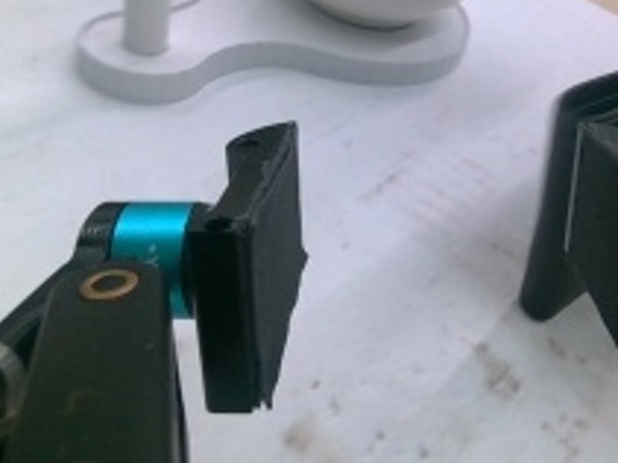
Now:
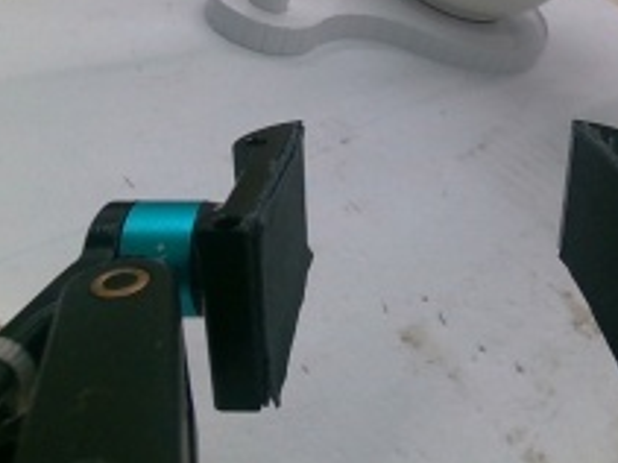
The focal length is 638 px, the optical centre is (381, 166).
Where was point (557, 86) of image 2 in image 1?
[481, 89]
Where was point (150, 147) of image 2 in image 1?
out of view
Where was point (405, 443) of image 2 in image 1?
out of view
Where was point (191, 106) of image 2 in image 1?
[49, 186]
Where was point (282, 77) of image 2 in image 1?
[162, 130]
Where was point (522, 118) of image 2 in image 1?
[440, 135]
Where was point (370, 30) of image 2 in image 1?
[267, 57]
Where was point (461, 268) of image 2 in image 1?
[360, 336]
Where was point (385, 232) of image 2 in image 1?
hidden
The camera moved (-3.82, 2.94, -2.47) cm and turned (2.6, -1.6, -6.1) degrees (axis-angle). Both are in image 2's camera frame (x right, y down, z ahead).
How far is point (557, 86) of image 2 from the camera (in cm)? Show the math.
Match in image 1: (481, 89)
Lens distortion: small
With the camera's turn undone = (481, 89) rotated by (-2.6, 1.6, 6.1) degrees = (505, 130)
Shift in x = 505 − 557 = -52 px
Pixels from centre = 505 − 381 = 124 px
Depth = (focal length × move right − pixels from centre × move ahead) ÷ shift = (638 × (-3.82) − 124 × (-2.47)) ÷ (-52) = (-2437.16 − (-306.28)) ÷ (-52) = -2130.88 ÷ (-52) = 41.0 cm
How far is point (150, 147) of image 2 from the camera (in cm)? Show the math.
Match in image 1: out of view, so can't triangulate
Depth ≈ 23.3 cm
